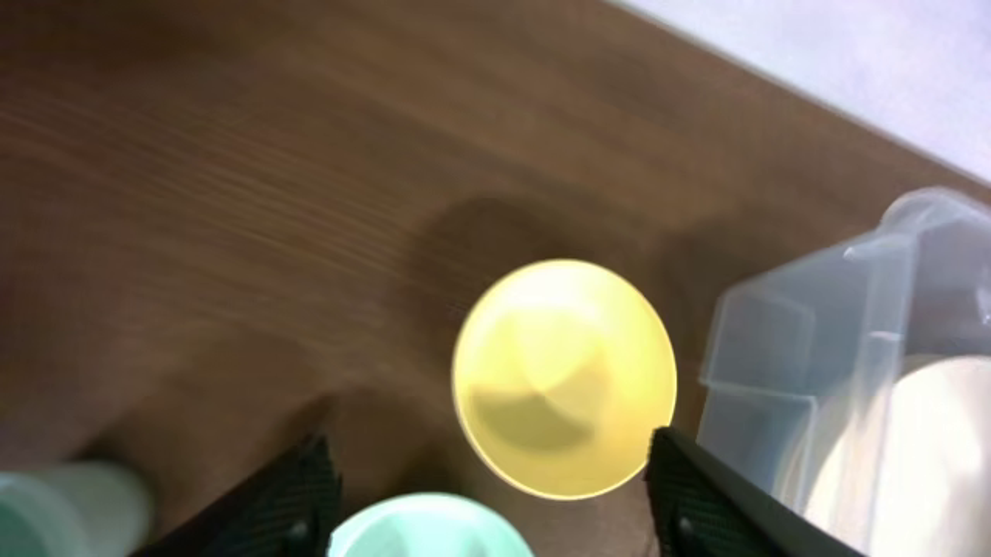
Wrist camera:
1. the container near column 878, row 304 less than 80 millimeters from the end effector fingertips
no
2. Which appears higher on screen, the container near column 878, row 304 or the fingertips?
the container near column 878, row 304
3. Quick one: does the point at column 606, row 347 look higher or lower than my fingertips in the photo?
higher
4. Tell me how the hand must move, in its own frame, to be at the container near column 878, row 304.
right 159 millimeters; down 28 millimeters; forward 111 millimeters
